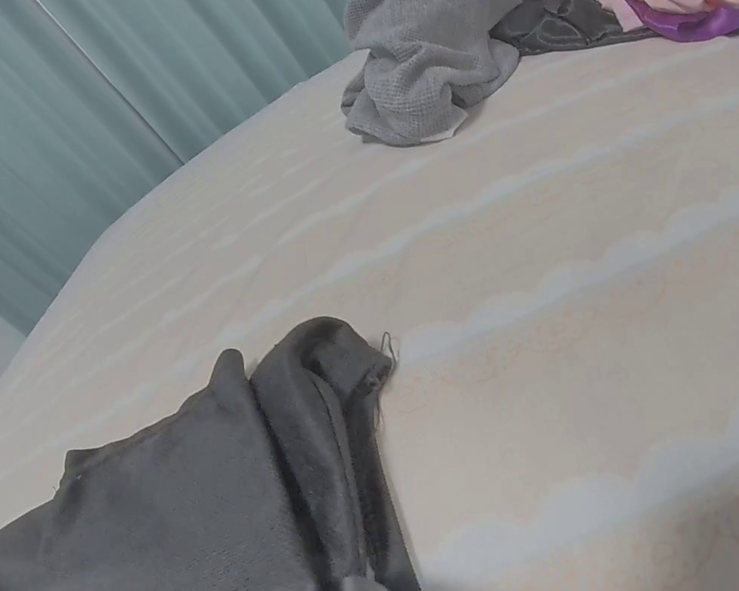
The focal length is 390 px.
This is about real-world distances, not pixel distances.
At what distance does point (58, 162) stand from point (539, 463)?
201.5cm

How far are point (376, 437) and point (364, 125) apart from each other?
0.870 feet

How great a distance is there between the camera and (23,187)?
142.7cm

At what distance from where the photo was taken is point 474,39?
0.318 metres

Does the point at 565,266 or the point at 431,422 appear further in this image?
the point at 565,266

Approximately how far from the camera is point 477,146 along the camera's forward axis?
0.822ft

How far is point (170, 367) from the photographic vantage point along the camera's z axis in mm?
235

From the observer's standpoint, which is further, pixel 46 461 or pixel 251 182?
pixel 251 182

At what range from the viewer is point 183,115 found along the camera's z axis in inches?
54.33

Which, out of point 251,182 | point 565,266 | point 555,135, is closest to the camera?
point 565,266

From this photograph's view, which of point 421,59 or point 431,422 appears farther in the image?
point 421,59

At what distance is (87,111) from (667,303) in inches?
73.32

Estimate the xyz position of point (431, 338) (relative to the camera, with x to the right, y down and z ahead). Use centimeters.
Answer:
(2.4, 1.6, 15.1)

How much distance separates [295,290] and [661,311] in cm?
17.6

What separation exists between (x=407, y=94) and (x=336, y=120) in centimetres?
24.0

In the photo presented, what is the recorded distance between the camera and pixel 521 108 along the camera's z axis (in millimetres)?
268

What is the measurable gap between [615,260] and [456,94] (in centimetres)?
21.7

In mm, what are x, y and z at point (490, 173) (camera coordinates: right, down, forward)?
(68, -69, 220)

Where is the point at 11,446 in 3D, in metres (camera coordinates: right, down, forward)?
(-0.425, 0.159, 0.322)

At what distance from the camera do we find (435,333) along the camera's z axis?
153 millimetres

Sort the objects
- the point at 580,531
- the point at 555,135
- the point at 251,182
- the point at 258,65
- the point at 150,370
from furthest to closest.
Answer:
1. the point at 258,65
2. the point at 251,182
3. the point at 150,370
4. the point at 555,135
5. the point at 580,531

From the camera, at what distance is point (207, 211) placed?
0.488 metres

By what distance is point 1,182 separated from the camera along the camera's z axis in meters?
1.382
